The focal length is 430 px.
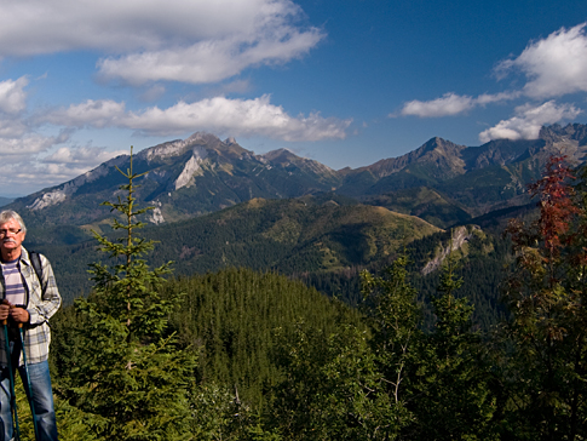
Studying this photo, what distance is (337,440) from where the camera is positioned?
1783cm

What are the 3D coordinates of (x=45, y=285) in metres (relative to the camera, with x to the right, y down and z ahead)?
(-4.06, 1.05, 6.81)

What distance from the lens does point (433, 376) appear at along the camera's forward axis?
17.6m

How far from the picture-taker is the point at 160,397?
13265 millimetres

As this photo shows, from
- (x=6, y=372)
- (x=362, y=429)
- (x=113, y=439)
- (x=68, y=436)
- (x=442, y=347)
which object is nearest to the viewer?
(x=6, y=372)

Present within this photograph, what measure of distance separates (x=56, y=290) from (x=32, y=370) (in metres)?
1.28

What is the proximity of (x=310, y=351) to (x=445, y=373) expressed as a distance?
6.96m

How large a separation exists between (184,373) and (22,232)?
30.4 feet

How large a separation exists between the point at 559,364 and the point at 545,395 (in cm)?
110

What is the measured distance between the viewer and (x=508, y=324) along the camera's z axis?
13109 millimetres

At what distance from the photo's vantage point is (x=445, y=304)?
18.4 metres

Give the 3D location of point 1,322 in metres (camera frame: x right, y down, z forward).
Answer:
(-4.47, 1.56, 6.37)

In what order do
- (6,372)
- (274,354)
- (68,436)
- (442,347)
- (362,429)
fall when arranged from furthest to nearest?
(274,354)
(442,347)
(362,429)
(68,436)
(6,372)

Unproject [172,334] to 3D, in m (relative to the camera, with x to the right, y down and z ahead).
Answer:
(-3.98, 3.68, 14.04)

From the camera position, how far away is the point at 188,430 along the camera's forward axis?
46.7 feet

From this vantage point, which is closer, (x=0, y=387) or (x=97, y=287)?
(x=0, y=387)

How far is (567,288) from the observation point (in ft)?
42.6

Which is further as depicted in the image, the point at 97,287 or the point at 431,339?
the point at 431,339

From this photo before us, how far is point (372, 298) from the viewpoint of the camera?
2062 centimetres

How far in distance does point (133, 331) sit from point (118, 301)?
1088 millimetres

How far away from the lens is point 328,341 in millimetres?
19828

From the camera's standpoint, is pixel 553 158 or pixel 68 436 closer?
pixel 68 436

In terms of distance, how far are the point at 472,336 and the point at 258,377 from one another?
196 feet
